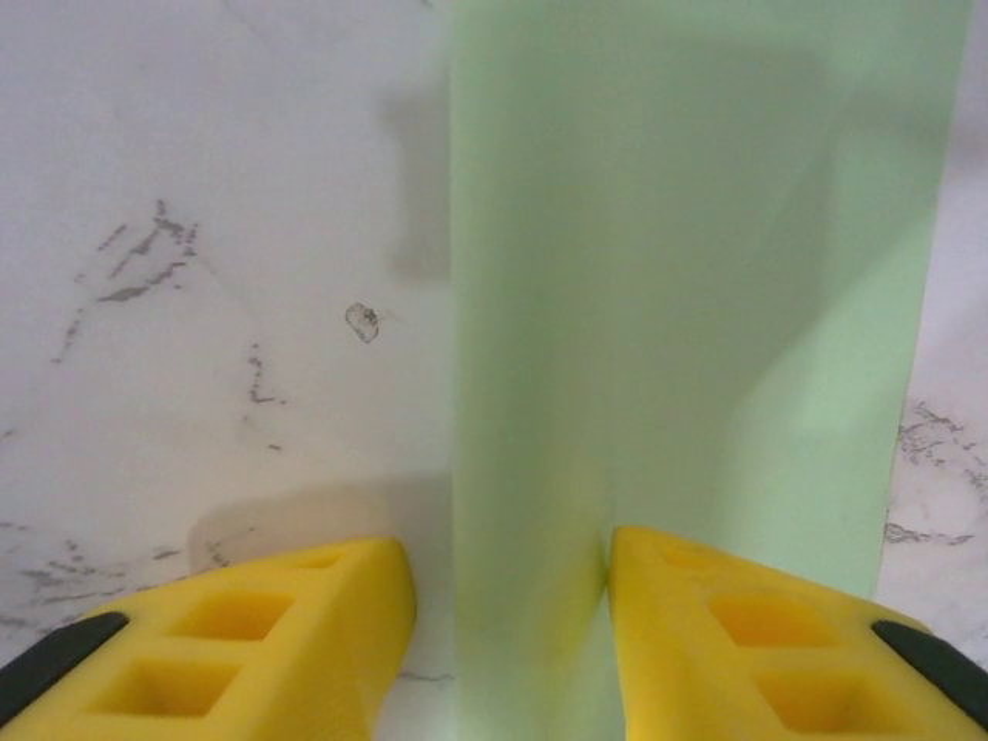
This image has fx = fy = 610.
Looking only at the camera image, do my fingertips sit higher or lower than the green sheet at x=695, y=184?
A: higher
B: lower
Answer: B
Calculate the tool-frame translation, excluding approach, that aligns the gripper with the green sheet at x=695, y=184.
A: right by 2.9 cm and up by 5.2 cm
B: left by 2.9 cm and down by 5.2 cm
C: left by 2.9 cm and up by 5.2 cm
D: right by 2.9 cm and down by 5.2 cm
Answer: A
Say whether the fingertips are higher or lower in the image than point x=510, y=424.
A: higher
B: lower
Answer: B
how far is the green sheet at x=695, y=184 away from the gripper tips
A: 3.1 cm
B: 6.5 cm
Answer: B
